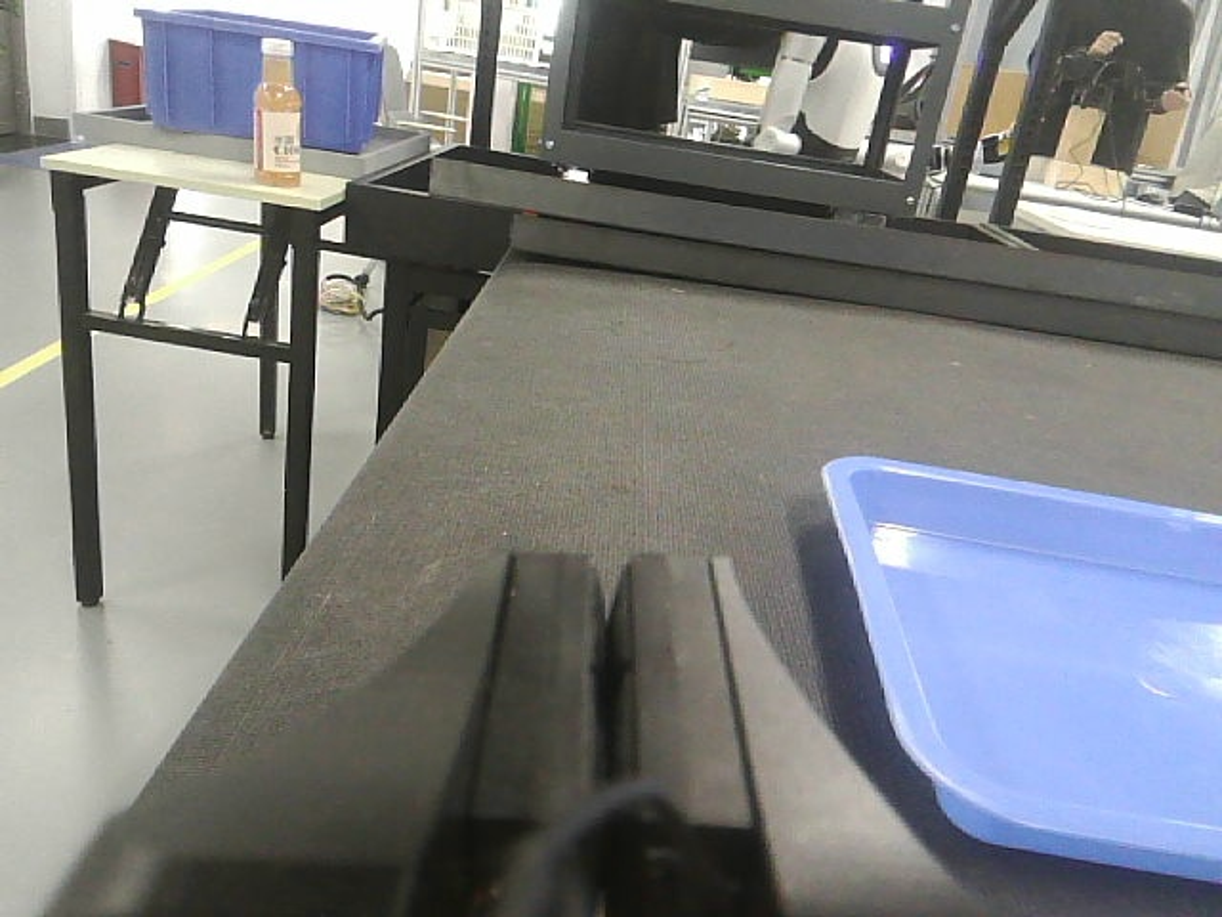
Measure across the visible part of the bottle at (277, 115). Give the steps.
Real span ≈ 19.4 cm
Opposite edges: (277, 41), (277, 184)
Apparent span = 184 − 41 = 143 px
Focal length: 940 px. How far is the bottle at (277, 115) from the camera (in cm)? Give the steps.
Depth = focal length × real span ÷ apparent span = 940 × 19.4 ÷ 143 = 127.5 cm
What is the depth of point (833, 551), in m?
0.470
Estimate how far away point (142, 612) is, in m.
1.641
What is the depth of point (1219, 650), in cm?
42.7
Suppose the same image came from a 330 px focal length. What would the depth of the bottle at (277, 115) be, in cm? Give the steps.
Depth = focal length × real span ÷ apparent span = 330 × 19.4 ÷ 143 = 44.8 cm
